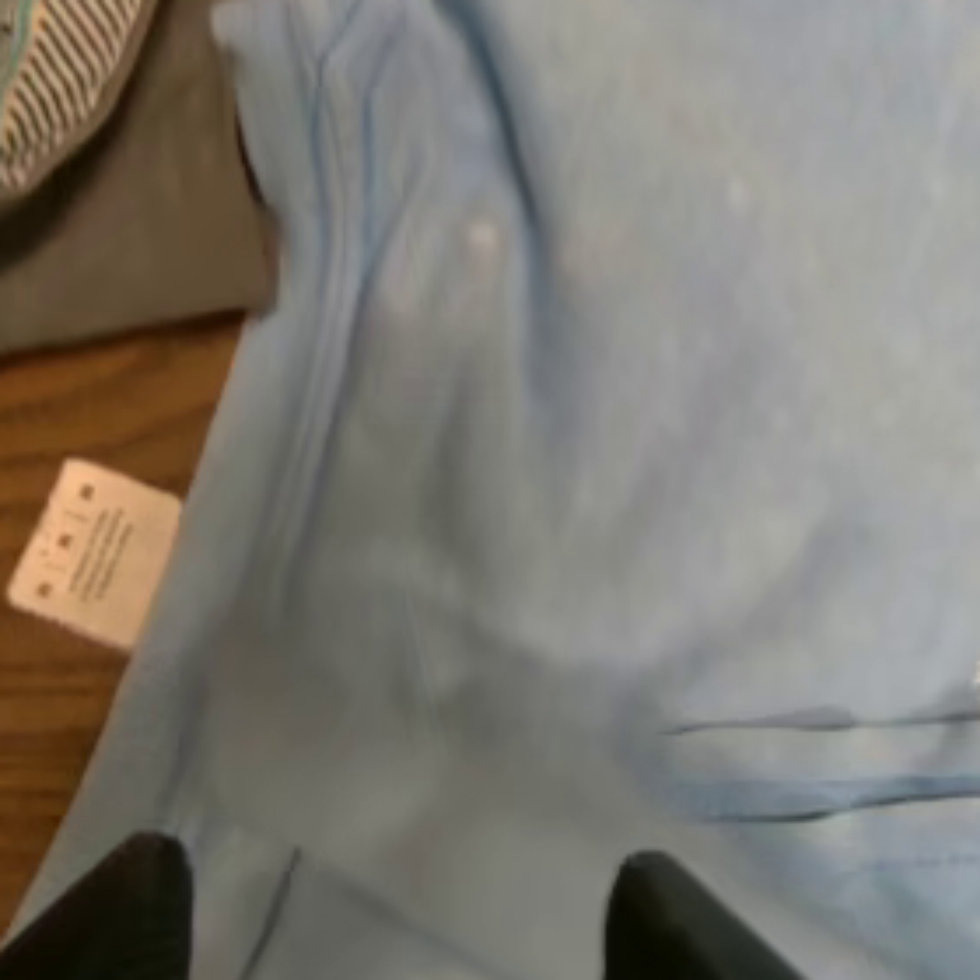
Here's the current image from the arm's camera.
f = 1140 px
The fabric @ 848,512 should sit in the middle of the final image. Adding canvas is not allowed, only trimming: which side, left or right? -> left
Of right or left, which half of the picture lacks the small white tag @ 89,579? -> right
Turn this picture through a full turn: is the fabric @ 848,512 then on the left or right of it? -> right
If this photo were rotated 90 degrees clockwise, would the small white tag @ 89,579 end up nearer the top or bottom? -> top
